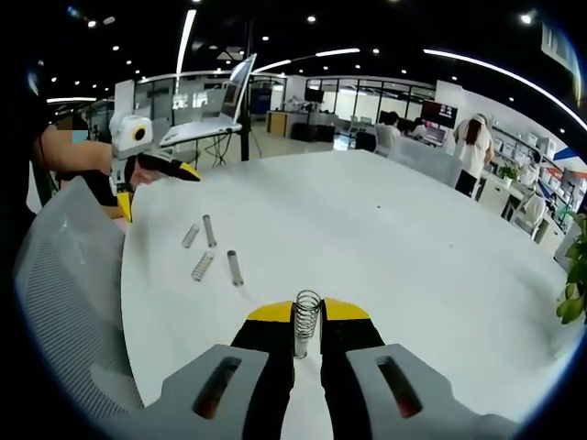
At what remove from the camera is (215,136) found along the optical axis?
52.0 cm

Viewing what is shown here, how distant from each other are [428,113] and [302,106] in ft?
11.35

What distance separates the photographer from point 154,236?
306mm

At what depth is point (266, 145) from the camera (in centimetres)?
402.8

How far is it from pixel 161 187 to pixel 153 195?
2.13 inches

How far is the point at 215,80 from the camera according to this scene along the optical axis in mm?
4117

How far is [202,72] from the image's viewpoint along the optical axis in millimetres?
3833

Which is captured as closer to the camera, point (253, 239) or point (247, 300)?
point (247, 300)

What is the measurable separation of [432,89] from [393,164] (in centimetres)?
513.3

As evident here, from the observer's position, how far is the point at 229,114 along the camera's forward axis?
22.61 inches

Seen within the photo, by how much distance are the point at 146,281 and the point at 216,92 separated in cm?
566.1

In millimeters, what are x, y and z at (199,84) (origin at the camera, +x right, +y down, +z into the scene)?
(-2855, -3678, 3971)

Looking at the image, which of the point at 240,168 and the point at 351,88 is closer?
the point at 240,168

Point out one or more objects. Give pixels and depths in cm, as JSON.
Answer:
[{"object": "spring", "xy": [306, 317], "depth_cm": 10.9}]

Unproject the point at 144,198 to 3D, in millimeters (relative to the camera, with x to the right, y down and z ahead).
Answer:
(-449, -50, 421)

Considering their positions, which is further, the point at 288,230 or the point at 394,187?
the point at 394,187

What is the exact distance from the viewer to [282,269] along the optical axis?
283 mm

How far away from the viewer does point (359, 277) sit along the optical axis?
28.1 cm
